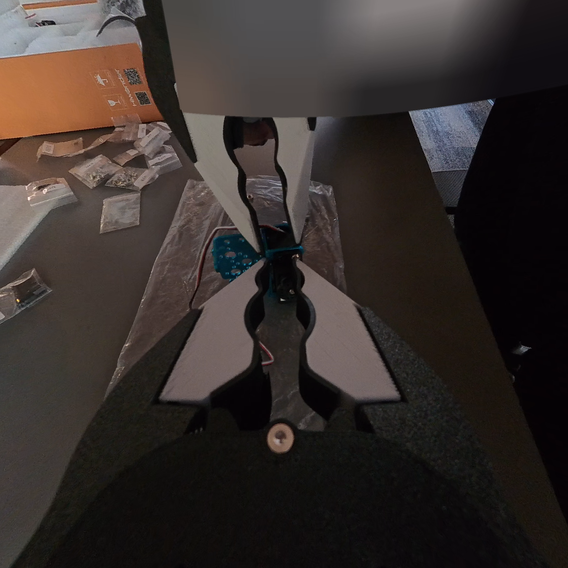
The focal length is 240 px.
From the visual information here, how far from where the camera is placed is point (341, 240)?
9.11 inches

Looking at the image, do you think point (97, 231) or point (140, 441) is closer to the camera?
point (140, 441)

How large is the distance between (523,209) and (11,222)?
49.5 centimetres

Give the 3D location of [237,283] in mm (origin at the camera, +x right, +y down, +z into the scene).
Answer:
(-21, 0, 109)

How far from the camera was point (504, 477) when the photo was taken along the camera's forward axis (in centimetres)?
13.5

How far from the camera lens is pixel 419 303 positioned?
19.3cm

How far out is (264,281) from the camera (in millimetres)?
127

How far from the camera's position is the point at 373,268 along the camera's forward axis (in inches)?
8.38

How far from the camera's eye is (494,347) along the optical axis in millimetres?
173

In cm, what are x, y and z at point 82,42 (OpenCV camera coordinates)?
(-31.6, -37.9, 37.4)

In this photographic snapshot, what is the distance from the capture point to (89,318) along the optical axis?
0.650ft

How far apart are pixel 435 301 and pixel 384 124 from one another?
280mm

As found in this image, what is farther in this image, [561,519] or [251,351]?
[561,519]

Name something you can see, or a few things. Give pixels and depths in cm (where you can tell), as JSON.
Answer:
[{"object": "blue metal bracket", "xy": [233, 256], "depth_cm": 17.5}, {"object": "clear plastic bag", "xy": [196, 233]}, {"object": "orange cardboard box", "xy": [61, 92], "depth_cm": 32.1}, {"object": "black servo", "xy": [282, 278], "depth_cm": 15.4}]

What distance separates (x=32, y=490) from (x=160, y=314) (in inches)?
4.76

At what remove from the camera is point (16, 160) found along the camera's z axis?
0.33 m

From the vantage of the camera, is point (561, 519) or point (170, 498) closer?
point (170, 498)

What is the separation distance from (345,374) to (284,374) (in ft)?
0.35
